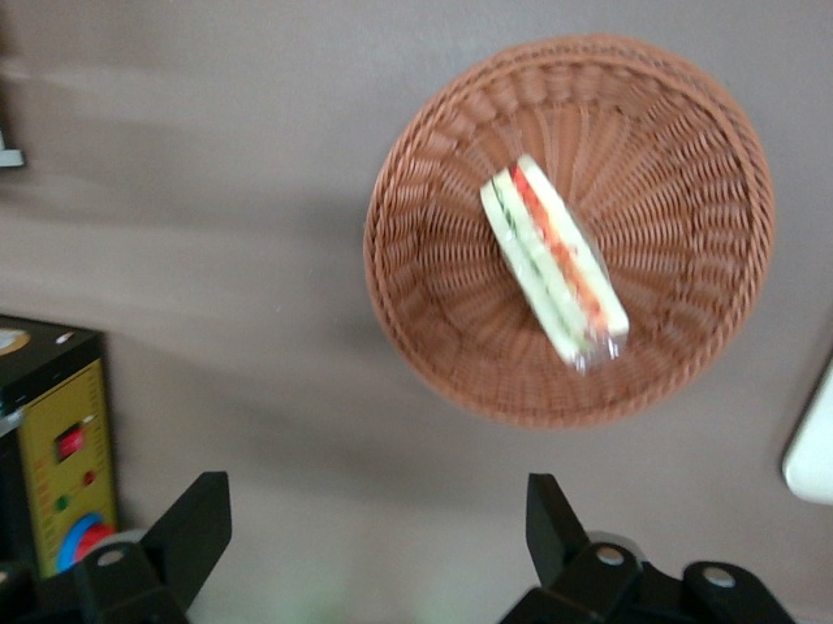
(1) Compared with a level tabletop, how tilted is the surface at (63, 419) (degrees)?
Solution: 90
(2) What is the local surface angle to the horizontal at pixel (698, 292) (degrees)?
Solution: 57
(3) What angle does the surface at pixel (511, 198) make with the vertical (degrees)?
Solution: 45
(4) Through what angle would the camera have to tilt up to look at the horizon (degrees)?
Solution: 70
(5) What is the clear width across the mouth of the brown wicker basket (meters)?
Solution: 0.275
